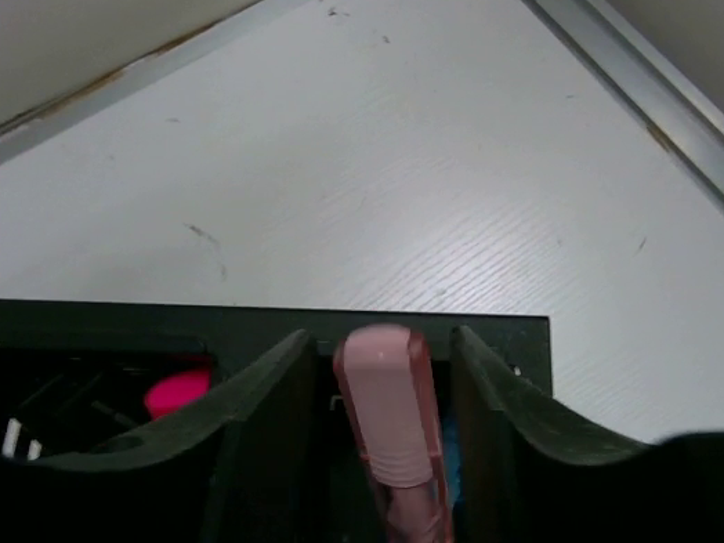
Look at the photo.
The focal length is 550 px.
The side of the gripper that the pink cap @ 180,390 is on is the left.
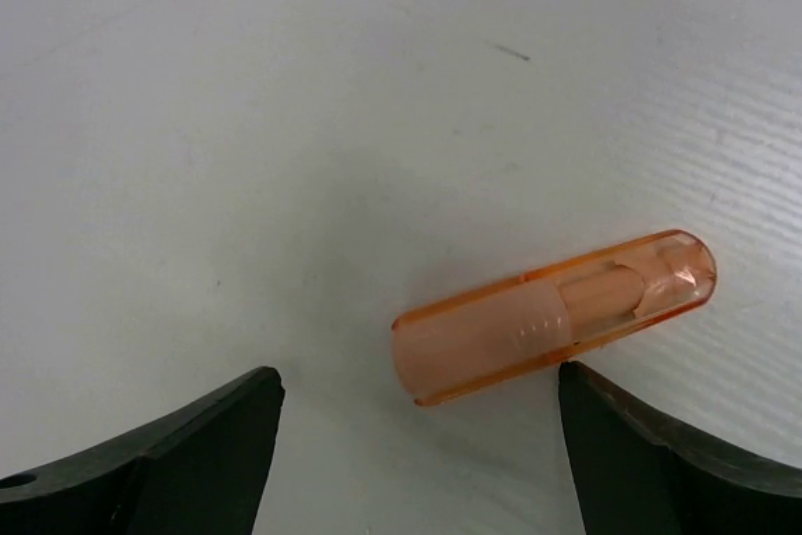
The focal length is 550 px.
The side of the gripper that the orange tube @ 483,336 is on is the right.
